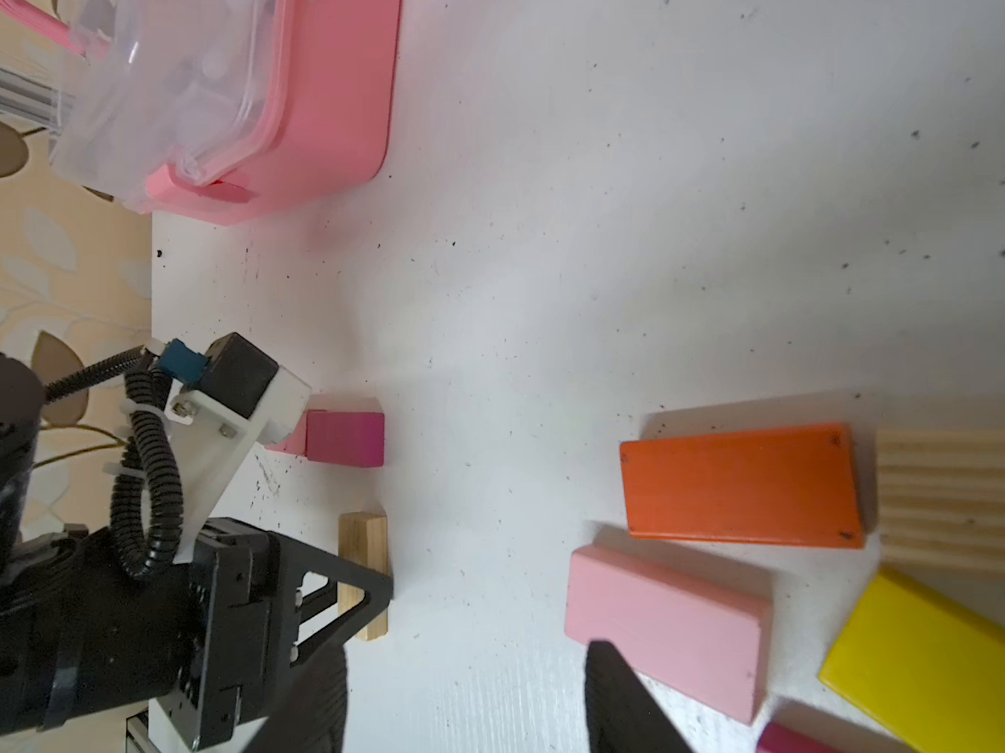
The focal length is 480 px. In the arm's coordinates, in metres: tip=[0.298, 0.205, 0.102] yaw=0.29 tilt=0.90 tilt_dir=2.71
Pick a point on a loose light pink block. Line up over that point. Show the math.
Loose light pink block: at (669, 631)
Going straight down, the gripper lands at: (636, 588)
Error right in the image: about 0.009 m
Error up in the image: about -0.010 m
Image right, in the arm's axes = (cos(yaw), sin(yaw)) = (cos(0.29), sin(0.29)) = (0.958, 0.286)
Image up, in the arm's axes = (-sin(yaw), cos(yaw)) = (-0.286, 0.958)
Move = error right * image right + error up * image up = 0.009 * (0.958, 0.286) + (-0.010) * (-0.286, 0.958) = (0.011, -0.007) m
Goal = tip + move = (0.298, 0.205) + (0.011, -0.007) = (0.309, 0.198) m
Length of the move = sqrt(0.011^2 + (-0.007)^2) = 0.013 m
Lined up before the move (within 0.02 m)? 0.013 < 0.02, so yes
